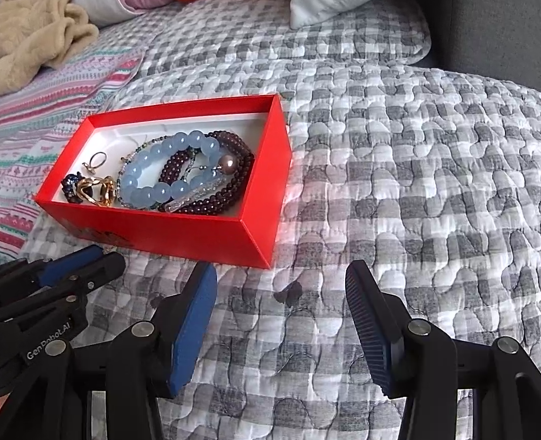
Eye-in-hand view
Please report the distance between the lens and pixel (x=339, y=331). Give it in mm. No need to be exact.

157 millimeters

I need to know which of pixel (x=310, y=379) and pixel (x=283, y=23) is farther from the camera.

pixel (x=283, y=23)

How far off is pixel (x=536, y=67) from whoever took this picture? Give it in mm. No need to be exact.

224 millimeters

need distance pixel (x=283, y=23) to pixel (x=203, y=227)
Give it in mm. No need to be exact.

383 millimeters

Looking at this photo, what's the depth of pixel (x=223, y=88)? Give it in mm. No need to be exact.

302 millimeters

